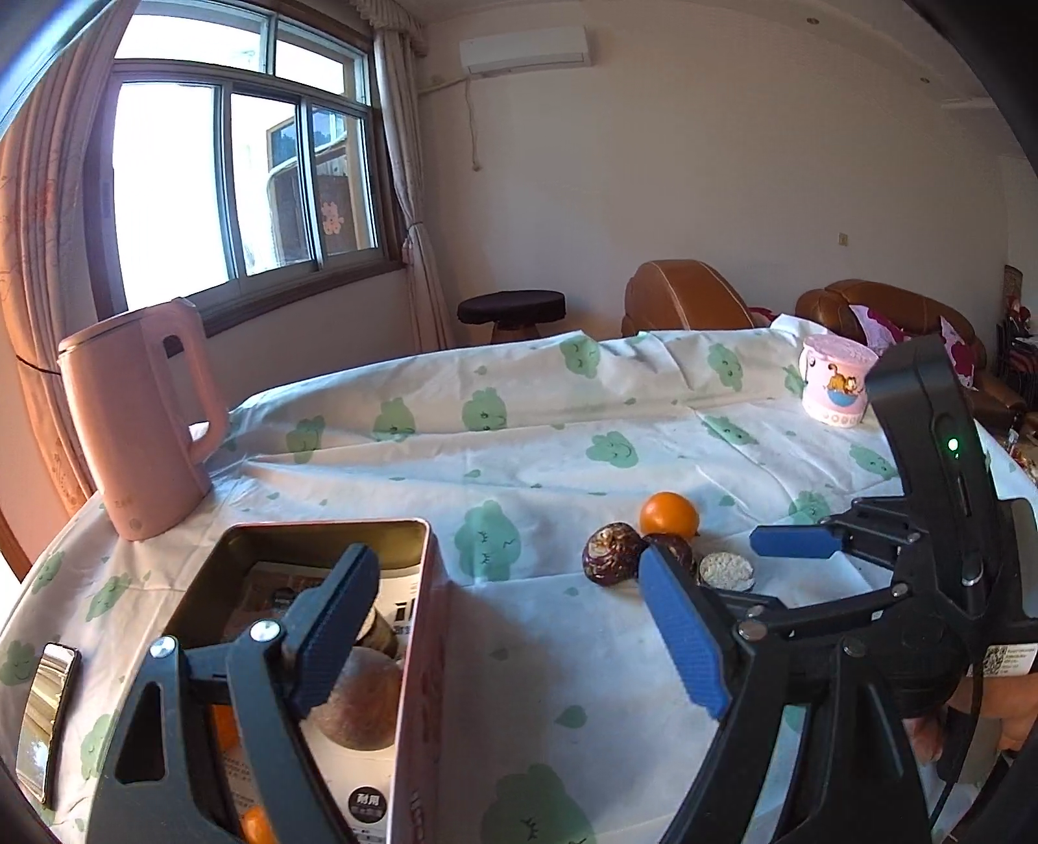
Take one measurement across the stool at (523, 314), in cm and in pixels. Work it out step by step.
Actual span: about 56.2 cm
Opposite edges: (460, 321), (565, 310)
Span in pixels = sqrt((565 - 460)^2 + (321 - 310)^2) = 106 px
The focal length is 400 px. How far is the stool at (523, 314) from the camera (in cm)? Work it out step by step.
Depth = focal length * actual span / span in pixels = 400 * 56.2 / 106 = 212.1 cm
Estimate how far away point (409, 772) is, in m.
0.10
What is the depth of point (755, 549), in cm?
19.3
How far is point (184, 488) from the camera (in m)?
0.30
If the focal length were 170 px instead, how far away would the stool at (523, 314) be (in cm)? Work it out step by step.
Depth = focal length * actual span / span in pixels = 170 * 56.2 / 106 = 90.1 cm
